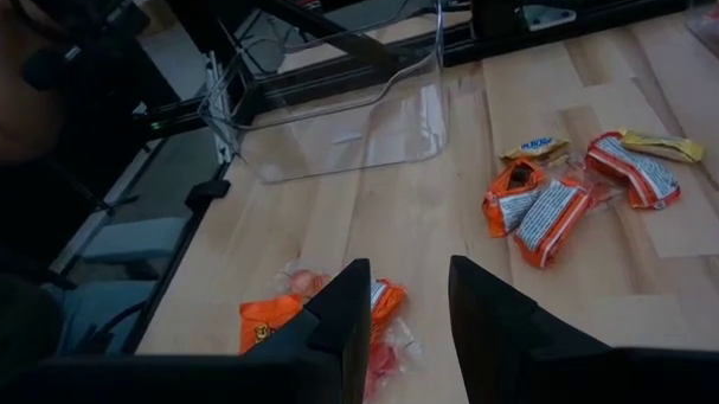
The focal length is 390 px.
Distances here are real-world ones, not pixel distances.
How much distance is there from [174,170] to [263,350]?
8.539 ft

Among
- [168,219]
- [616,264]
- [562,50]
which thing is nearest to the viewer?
[616,264]

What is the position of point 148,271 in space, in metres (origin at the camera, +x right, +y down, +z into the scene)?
(-0.466, 0.154, 0.847)

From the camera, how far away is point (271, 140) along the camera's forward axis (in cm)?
40.6

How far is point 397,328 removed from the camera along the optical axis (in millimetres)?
278

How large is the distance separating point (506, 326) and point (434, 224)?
0.896ft

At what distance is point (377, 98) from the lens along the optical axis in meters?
0.341

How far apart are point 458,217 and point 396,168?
9.7 centimetres

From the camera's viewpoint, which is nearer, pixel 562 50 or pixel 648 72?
pixel 648 72

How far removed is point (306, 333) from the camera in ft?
0.211

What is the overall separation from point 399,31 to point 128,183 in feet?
8.088

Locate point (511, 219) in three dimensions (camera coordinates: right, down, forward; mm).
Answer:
(117, 14, 297)

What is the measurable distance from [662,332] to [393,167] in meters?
0.258

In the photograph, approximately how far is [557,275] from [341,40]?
1.256 ft

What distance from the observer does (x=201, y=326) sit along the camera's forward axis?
0.348 metres

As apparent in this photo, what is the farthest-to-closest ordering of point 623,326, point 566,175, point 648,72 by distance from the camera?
point 648,72
point 566,175
point 623,326

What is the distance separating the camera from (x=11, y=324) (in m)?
0.570

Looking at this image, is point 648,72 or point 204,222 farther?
point 204,222

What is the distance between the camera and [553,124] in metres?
0.366

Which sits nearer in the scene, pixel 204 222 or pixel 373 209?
pixel 373 209

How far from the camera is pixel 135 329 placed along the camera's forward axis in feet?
1.223

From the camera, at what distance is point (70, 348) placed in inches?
24.47

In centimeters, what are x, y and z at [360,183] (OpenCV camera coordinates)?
(0.1, -2.0, 40.6)
